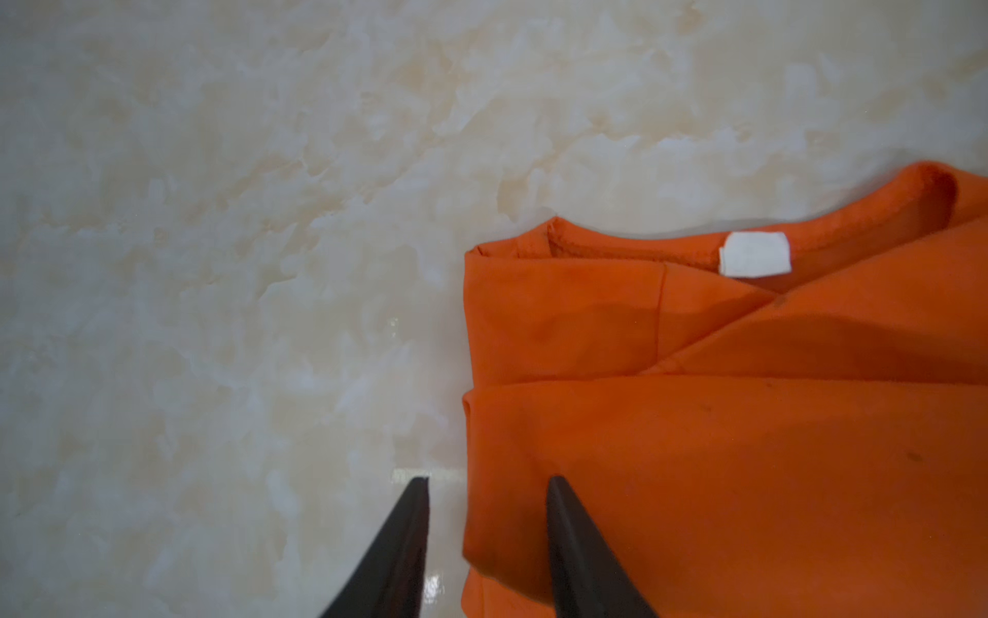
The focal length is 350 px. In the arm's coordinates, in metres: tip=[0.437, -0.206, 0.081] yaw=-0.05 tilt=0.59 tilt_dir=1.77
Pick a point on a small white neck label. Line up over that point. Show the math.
Small white neck label: pixel (754, 260)
Where the gripper would land: (492, 492)
Offset right in the picture: about 0.101 m
Offset up in the picture: about 0.071 m
Picture right, in the arm's axes = (cos(yaw), sin(yaw)) = (cos(-0.05), sin(-0.05)) = (0.999, -0.050)
Picture up, in the arm's axes = (-sin(yaw), cos(yaw)) = (0.050, 0.999)
Move = offset right * picture right + offset up * picture up = 0.101 * (0.999, -0.050) + 0.071 * (0.050, 0.999) = (0.104, 0.066) m
New position = tip + move = (0.437, -0.206) + (0.104, 0.066) = (0.541, -0.140) m
Distance to move = sqrt(0.104^2 + 0.066^2) = 0.123 m
Already lined up (within 0.02 m)? 0.123 >= 0.02, so no
